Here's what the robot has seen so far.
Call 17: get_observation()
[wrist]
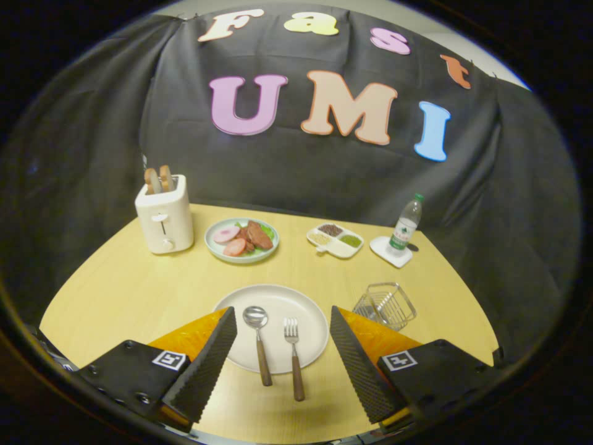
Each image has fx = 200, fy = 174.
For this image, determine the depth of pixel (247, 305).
0.359 meters.

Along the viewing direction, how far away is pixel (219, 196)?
0.819 meters.

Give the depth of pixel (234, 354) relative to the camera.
0.248 meters.

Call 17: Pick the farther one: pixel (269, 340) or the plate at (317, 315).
The plate at (317, 315).

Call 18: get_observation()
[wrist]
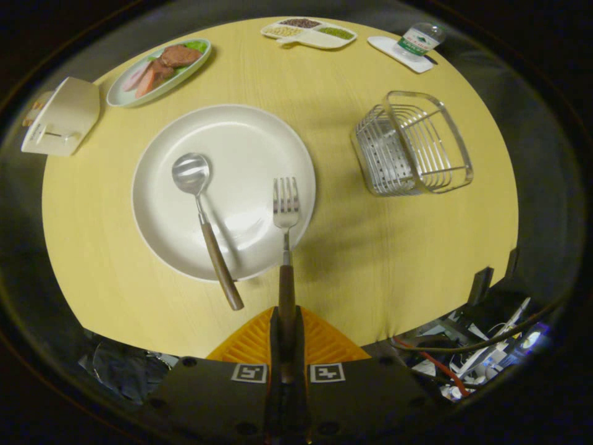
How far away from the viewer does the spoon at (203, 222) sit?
0.203 meters.

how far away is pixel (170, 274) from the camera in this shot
0.222 meters.

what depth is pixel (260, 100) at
0.220 meters.

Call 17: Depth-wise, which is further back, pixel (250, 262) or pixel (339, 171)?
Pixel (339, 171).

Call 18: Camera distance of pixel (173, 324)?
0.222 meters.

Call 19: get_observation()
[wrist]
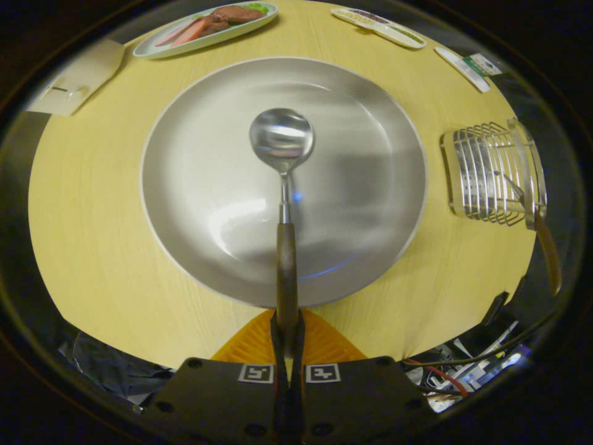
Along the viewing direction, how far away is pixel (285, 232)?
0.126 meters.

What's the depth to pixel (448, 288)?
0.185 meters.

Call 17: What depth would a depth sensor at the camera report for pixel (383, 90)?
0.575 meters.

